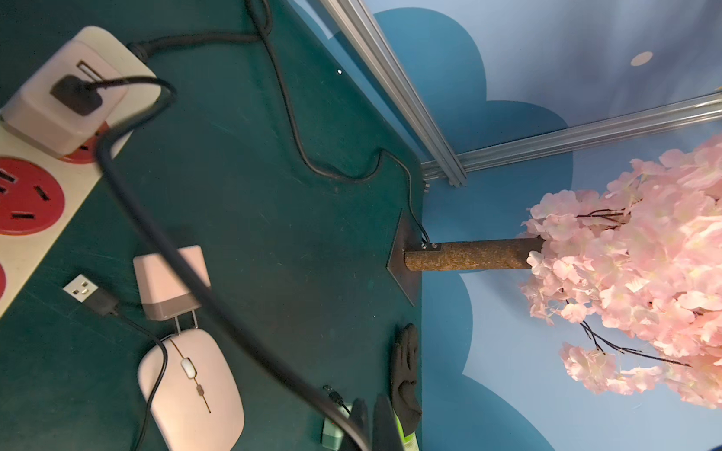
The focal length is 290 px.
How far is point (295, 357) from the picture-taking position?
12.93 inches

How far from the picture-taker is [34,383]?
0.546ft

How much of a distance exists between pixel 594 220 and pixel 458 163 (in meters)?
0.346

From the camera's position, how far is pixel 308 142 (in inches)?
14.82

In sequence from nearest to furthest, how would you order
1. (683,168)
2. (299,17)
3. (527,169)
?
(683,168)
(299,17)
(527,169)

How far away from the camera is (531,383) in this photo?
56.0 cm

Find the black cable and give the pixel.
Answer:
(147,230)

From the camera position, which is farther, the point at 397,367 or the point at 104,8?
the point at 397,367

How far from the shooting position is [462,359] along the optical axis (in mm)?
631

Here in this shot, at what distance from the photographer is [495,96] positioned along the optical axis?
0.519 meters

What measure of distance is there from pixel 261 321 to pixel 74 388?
138 millimetres

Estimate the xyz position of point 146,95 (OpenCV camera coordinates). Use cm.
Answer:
(-15.3, -8.6, 21.5)

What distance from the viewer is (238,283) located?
277 mm

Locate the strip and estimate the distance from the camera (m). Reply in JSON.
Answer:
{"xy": [81, 180], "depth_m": 0.174}

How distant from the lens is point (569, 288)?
395 millimetres

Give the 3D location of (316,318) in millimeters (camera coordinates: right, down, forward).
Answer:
(-55, 109, 363)

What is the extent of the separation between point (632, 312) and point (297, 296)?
0.349m

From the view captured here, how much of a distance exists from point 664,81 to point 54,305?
2.577 feet

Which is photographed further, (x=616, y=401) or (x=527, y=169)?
(x=527, y=169)
